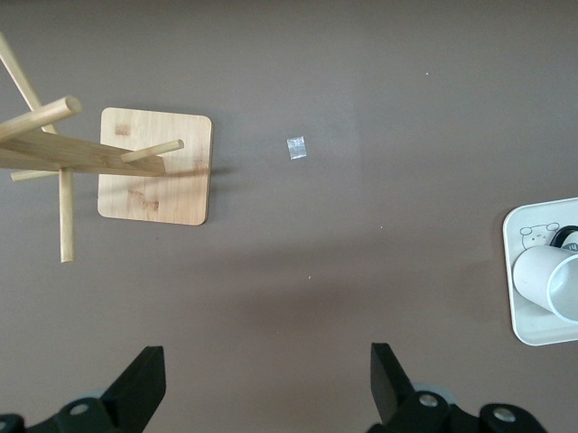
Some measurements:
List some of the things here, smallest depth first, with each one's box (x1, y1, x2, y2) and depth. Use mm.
- white mug: [513, 245, 578, 325]; 452 mm
- wooden mug rack: [0, 32, 212, 263]; 466 mm
- silver tape piece: [287, 136, 307, 160]; 521 mm
- white tray: [503, 198, 578, 345]; 524 mm

